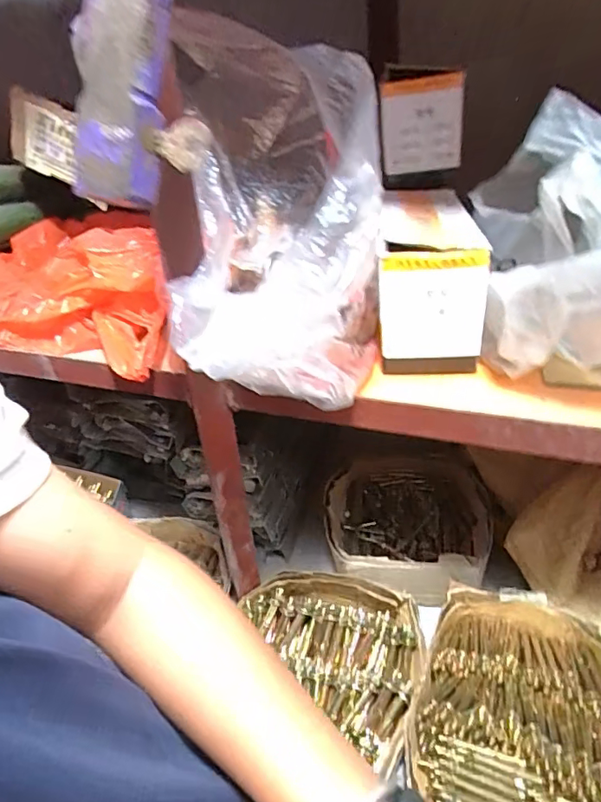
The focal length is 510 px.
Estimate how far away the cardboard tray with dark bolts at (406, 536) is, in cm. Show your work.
Endpoints: (324, 531), (493, 531)
True size: about 21.5 cm
Size in the image = 493 - 324 = 169 px
Distance from the camera = focal length * true size / size in the image = 510 * 21.5 / 169 = 64.9 cm
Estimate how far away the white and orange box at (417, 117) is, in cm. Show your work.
Endpoints: (422, 75), (422, 173)
True size: about 9.9 cm
Size in the image = 173 - 75 = 98 px
Distance from the camera = focal length * true size / size in the image = 510 * 9.9 / 98 = 51.5 cm
